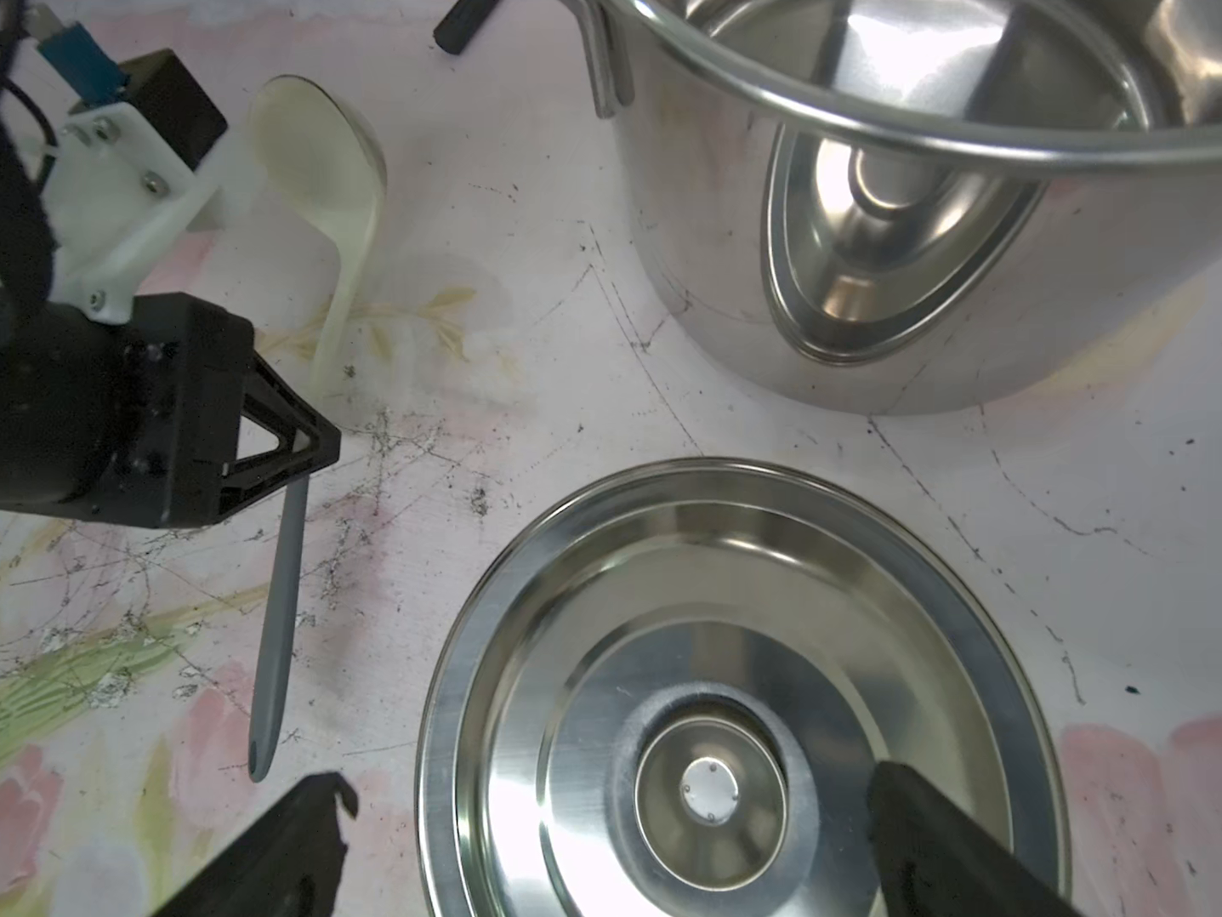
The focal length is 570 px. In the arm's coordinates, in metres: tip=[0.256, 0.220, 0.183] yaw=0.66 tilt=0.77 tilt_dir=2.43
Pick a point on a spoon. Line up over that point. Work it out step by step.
Spoon: at (276, 594)
Where the gripper would land: (668, 711)
Offset right in the picture ≈ -0.186 m
Offset up in the picture ≈ 0.046 m
Picture right, in the arm's axes = (cos(yaw), sin(yaw)) = (cos(0.66), sin(0.66)) = (0.790, 0.613)
Picture up, in the arm's axes = (-sin(yaw), cos(yaw)) = (-0.613, 0.790)
Move = offset right × picture right + offset up × picture up = -0.186 × (0.790, 0.613) + 0.046 × (-0.613, 0.790) = (-0.175, -0.078) m
Goal = tip + move = (0.256, 0.220) + (-0.175, -0.078) = (0.081, 0.142) m
Distance to move = √((-0.175)² + (-0.078)²) = 0.192 m
Lined up before the move (within 0.02 m)? 0.192 ≥ 0.02, so no
